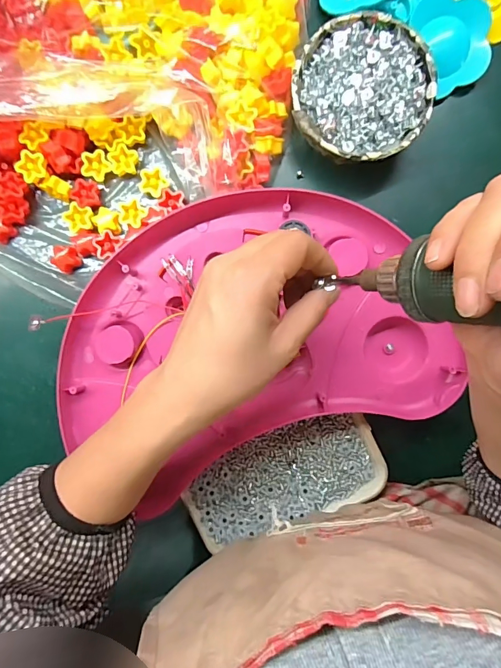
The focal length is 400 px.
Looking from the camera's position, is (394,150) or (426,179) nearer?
(394,150)

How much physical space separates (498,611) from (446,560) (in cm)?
3.3

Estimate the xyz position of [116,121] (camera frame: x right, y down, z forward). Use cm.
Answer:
(-11.9, -18.8, 35.7)

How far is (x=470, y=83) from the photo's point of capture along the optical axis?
0.36m

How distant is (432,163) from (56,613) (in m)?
0.47

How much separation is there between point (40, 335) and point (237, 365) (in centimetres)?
25.5

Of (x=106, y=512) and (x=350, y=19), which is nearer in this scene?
(x=106, y=512)

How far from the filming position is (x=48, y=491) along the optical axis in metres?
0.24

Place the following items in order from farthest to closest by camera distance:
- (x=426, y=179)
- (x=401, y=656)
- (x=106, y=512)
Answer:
(x=426, y=179)
(x=106, y=512)
(x=401, y=656)

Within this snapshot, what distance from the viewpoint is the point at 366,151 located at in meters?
0.33

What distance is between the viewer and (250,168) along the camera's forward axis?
0.36 m

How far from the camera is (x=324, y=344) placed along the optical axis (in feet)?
1.13

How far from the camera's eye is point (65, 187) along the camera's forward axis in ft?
1.19

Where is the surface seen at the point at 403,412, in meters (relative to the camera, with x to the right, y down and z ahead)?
(0.129, 0.066, 0.338)

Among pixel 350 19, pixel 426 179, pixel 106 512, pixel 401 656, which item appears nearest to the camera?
pixel 401 656

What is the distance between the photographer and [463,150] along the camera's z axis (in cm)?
38.0

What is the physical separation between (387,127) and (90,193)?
26.6 cm

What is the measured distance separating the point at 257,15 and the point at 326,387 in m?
0.32

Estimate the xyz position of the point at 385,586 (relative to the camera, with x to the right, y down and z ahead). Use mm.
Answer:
(64, 120, 192)

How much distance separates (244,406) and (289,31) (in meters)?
0.33

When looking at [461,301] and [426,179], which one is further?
[426,179]

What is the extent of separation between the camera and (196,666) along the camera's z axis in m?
0.19

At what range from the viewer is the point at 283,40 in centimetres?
34.0
